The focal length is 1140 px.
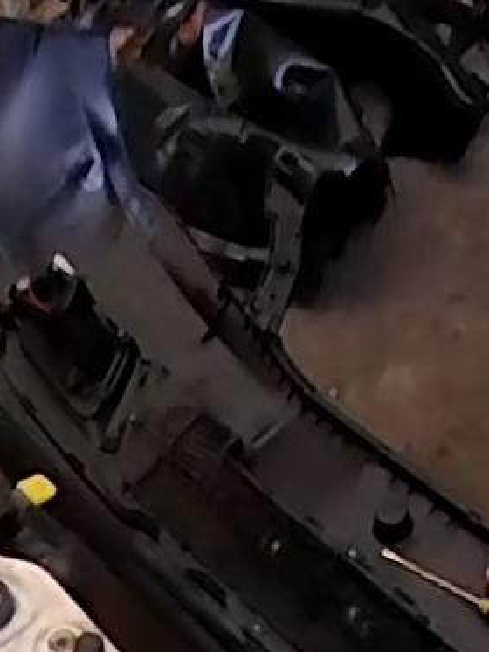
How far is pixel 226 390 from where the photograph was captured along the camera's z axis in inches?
67.19

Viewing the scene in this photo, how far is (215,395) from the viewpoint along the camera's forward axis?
1.699 metres

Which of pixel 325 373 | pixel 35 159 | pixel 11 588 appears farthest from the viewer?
pixel 325 373

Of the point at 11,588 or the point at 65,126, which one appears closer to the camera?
the point at 11,588

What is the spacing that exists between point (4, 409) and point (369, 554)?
59.4 cm

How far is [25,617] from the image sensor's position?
29.51 inches

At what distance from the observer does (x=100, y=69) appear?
1.821 metres

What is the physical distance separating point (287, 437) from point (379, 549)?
0.798ft

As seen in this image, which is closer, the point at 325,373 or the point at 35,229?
the point at 35,229

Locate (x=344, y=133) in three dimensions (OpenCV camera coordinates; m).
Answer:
(0.220, -0.415, 2.506)

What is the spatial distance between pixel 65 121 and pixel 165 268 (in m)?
0.272

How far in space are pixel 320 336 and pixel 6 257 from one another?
0.711 m

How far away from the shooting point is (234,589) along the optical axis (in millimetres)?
1457

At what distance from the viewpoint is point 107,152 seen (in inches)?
72.86

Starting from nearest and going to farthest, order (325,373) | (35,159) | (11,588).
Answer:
1. (11,588)
2. (35,159)
3. (325,373)

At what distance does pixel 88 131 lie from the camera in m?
1.837

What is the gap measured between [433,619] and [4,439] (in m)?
0.694

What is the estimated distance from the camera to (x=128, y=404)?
1.701 meters

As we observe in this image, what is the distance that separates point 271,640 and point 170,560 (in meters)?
0.209

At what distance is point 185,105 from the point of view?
89.69 inches

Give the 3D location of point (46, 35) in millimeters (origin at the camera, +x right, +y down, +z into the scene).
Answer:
(-296, -435, 1790)

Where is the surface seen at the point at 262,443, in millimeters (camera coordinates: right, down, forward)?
(27, 169, 1630)
